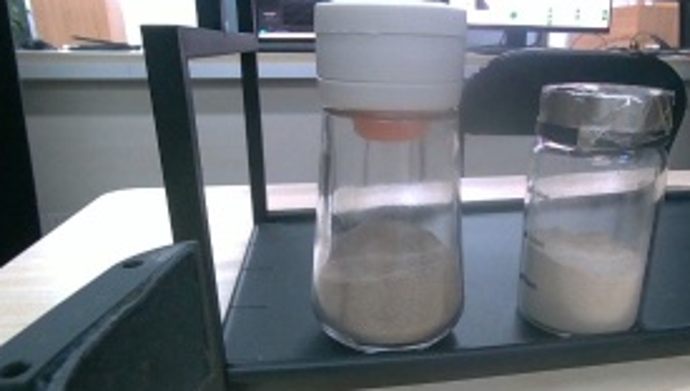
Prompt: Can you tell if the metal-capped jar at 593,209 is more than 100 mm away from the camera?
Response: Yes

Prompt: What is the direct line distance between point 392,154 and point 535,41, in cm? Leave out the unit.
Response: 208.4

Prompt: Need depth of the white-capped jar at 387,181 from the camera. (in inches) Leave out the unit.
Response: 9.3

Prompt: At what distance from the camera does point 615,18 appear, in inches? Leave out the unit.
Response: 91.1

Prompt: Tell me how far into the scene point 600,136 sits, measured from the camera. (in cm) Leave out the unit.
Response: 25.0

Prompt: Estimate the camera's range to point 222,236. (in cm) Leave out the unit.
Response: 48.7

